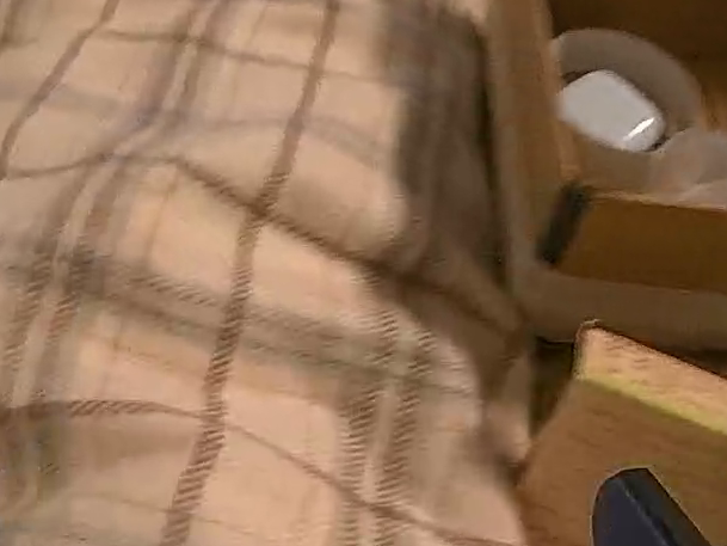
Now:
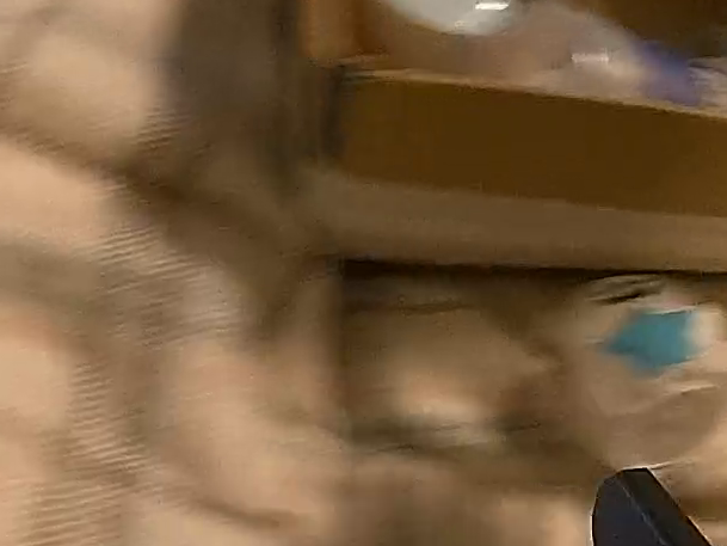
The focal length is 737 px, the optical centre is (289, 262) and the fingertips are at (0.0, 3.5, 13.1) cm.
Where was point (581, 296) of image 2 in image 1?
out of view
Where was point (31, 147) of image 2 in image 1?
[296, 236]
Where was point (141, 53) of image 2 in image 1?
[379, 158]
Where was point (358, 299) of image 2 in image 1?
[558, 370]
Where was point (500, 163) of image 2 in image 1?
[683, 263]
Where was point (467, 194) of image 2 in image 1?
[654, 287]
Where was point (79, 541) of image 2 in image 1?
out of view
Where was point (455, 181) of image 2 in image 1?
[647, 277]
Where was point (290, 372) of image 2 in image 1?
[511, 429]
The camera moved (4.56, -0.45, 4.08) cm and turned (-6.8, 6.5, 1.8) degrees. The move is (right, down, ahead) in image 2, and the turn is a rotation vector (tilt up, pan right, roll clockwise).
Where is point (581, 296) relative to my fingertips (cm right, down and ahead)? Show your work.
In image 1: out of view, so can't triangulate
Depth by eye ≈ 21.9 cm
Right of the camera ≈ 9.2 cm
Down from the camera ≈ 1.1 cm
From the fingertips = (right, down, depth) - fingertips = (9.2, 1.1, 21.9) - (0.0, 3.5, 13.1) = (9.2, -2.4, 8.8) cm
Is that point where the fingertips would close? no
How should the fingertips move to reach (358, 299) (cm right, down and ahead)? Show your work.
In image 1: (558, 370)
Lens distortion: too large to triangulate
Depth by eye ≈ 22.8 cm
Right of the camera = (x - centre x) * depth / focal length = (358 - 289) * 22.8 / 737 = 2.1 cm
Down from the camera = (y - centre y) * depth / focal length = (299 - 262) * 22.8 / 737 = 1.1 cm
From the fingertips = (right, down, depth) - fingertips = (2.1, 1.1, 22.8) - (0.0, 3.5, 13.1) = (2.1, -2.4, 9.7) cm
Is that point where the fingertips would close? no
